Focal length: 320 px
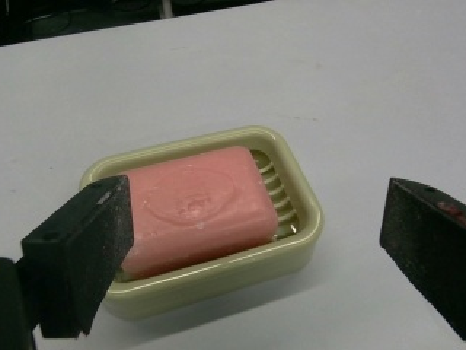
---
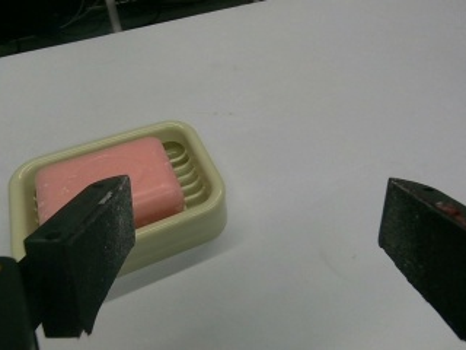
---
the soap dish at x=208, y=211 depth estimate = 18.5 centimeters.
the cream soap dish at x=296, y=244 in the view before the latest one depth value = 15.6 centimeters.
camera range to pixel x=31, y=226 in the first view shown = 18.9 centimeters.
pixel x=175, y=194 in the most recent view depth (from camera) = 18.1 centimeters.
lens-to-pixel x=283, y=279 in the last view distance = 19.3 centimeters.
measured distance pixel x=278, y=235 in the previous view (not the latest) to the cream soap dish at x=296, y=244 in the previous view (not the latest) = 1.7 centimeters.
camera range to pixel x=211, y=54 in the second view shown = 33.8 centimeters.
